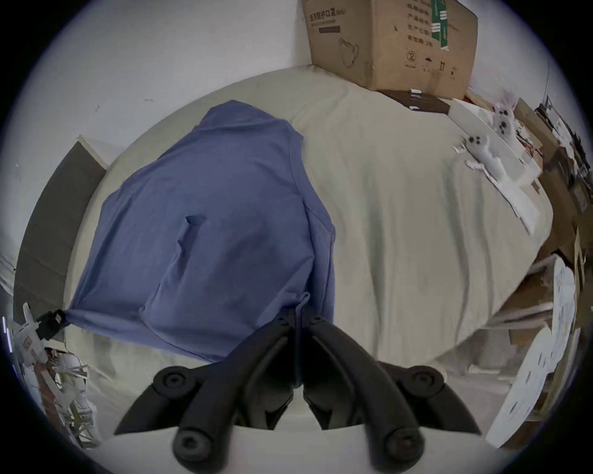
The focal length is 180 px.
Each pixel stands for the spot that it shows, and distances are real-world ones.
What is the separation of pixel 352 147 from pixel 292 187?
4.95 inches

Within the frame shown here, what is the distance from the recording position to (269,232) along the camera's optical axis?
190mm

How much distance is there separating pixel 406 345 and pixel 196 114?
82.6cm

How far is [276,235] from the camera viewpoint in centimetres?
18.7

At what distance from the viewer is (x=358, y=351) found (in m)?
0.062

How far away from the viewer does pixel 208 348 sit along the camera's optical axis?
144 millimetres

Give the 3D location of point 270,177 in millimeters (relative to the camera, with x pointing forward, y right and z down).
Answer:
(225, -35, -80)

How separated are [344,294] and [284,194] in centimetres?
13.3

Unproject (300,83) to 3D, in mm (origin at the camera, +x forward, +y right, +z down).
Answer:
(444, 12, -521)

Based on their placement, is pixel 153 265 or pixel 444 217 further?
pixel 153 265

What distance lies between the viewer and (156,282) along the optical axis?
0.614ft

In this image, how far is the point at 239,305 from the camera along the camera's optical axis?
163 millimetres

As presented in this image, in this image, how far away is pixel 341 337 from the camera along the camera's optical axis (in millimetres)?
72

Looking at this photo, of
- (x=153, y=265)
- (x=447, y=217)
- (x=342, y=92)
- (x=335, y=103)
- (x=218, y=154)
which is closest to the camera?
(x=447, y=217)

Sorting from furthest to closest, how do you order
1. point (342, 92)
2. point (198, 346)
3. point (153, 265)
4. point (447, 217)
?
1. point (342, 92)
2. point (153, 265)
3. point (447, 217)
4. point (198, 346)

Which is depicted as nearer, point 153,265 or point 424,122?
point 153,265

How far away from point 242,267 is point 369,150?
0.246 meters

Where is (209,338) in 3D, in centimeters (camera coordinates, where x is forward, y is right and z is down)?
(14.9, -9.1, 10.5)

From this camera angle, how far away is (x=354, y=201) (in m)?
0.199

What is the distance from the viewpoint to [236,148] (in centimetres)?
26.0

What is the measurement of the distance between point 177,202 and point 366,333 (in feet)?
1.016

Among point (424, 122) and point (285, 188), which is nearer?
point (285, 188)

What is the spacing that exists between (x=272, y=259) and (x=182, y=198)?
0.622 feet
